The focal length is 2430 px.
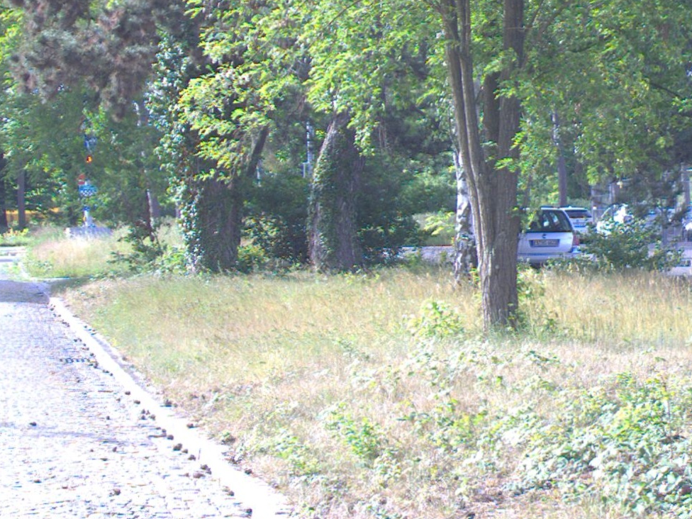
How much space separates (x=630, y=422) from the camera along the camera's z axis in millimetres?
13216

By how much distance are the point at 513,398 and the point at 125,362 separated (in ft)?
37.0

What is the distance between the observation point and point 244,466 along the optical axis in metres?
14.2

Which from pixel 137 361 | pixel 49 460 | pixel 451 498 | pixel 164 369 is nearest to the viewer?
pixel 451 498

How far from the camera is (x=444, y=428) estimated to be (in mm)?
14277

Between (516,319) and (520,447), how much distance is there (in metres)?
8.88

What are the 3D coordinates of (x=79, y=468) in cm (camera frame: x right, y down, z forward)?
(-163, 127, 1495)

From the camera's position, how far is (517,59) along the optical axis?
21.1 metres

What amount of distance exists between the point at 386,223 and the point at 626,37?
78.8 feet

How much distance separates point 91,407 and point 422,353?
2792mm

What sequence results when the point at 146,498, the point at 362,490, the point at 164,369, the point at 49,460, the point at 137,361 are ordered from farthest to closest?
1. the point at 137,361
2. the point at 164,369
3. the point at 49,460
4. the point at 146,498
5. the point at 362,490

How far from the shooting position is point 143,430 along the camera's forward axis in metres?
18.0

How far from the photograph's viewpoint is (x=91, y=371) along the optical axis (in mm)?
24963

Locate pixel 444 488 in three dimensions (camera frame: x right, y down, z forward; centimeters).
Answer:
(48, 109, 1167)

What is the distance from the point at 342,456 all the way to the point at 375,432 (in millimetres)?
293

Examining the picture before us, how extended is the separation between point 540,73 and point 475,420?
7.80 m

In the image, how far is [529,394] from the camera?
51.1 feet

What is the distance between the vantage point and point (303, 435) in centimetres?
1474

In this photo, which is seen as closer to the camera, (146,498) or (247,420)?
(146,498)

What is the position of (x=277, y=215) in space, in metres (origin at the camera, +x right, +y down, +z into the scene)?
(-1.33, -0.86, 47.50)

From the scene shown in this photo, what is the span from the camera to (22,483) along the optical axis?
14239 mm

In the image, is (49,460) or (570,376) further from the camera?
(570,376)

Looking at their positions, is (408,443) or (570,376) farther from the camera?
(570,376)
